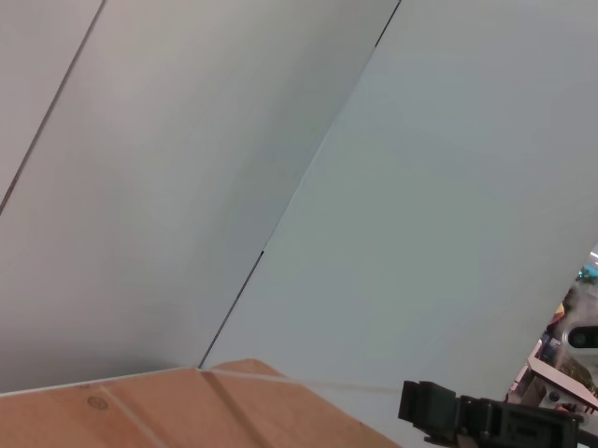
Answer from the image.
How much distance separates the camera from the spot at pixel 423,88?
Approx. 31.3 inches.

How far is the spot at pixel 403,266 from where the picture was taken?
Approx. 30.7 inches.

Could you work out the distance between the spot at pixel 403,106 and the spot at pixel 387,202?
Approx. 5.4 inches.

I want to know how far the spot at pixel 403,106 is from the camera.
Approx. 31.7 inches.

